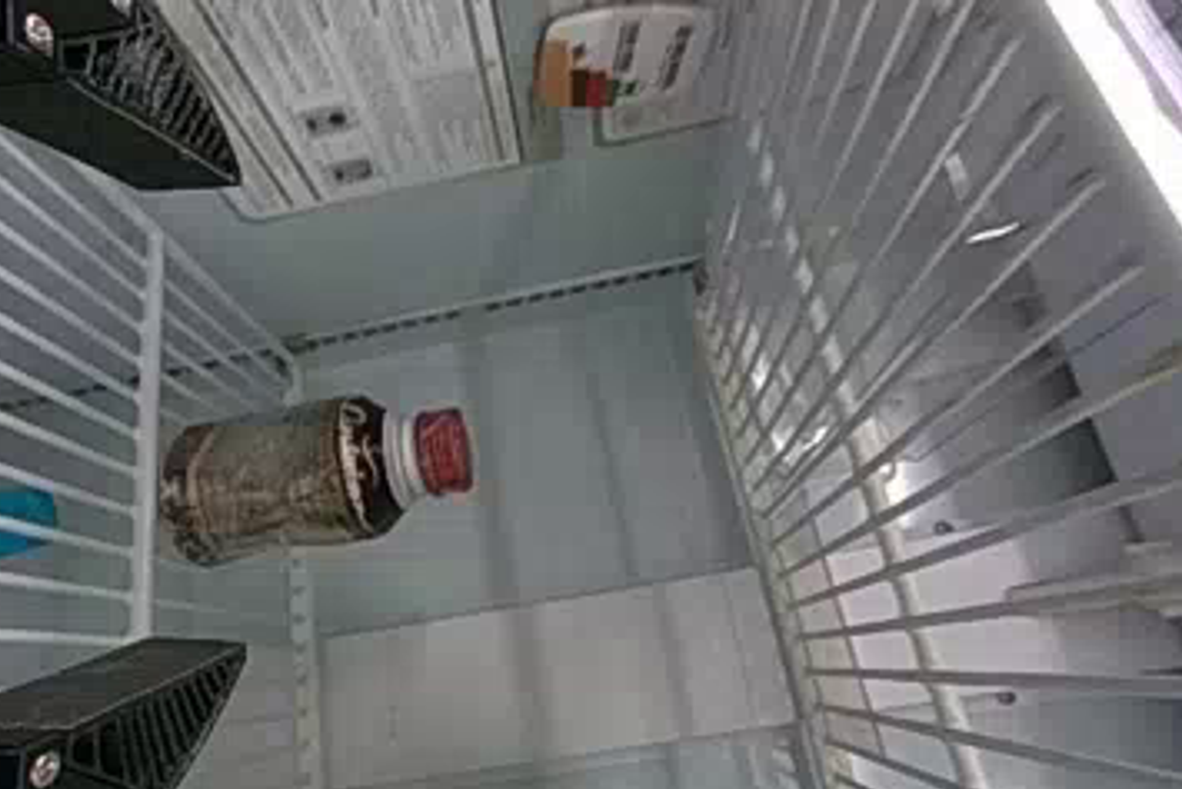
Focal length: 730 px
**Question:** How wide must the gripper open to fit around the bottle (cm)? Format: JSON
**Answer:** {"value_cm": 5.9}

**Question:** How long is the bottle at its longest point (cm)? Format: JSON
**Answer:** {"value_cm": 12.9}

